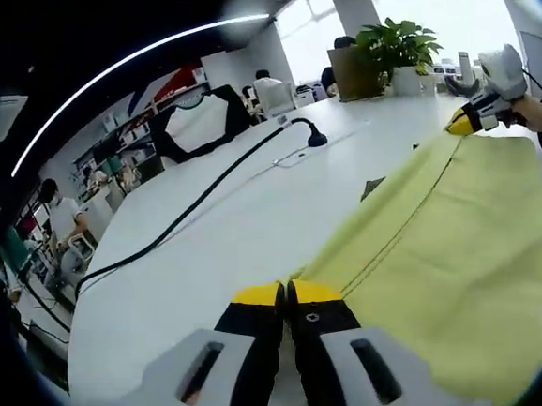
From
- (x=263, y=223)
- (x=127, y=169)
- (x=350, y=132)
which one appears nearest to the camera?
(x=263, y=223)

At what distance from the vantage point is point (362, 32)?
528mm

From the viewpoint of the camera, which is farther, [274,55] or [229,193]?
[274,55]

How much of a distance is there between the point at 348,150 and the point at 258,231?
7.70 inches

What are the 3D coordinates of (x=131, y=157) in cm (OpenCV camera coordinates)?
(-338.4, -101.7, 378.5)

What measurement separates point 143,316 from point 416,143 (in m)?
0.405

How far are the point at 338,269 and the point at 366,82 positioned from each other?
87.2 cm

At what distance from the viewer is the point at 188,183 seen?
433mm

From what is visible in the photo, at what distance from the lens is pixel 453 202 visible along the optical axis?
11.1cm

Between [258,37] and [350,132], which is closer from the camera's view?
[350,132]

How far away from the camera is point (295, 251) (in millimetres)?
153

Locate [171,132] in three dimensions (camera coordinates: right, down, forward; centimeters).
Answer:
(-45.9, -30.9, 77.1)

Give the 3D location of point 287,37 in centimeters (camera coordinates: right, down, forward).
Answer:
(24.5, -331.8, 290.5)

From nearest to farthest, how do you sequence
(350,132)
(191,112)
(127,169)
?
(350,132)
(191,112)
(127,169)

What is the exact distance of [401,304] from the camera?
7.8 centimetres

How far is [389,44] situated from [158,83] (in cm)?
515.2

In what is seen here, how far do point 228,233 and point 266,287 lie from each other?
11.9 cm

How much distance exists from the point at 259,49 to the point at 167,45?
2260mm

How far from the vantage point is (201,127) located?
0.820 meters

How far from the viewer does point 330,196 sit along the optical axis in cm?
19.9

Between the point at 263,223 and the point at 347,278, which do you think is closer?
the point at 347,278

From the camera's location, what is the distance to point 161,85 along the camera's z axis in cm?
371.3

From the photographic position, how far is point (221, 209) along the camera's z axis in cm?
26.0
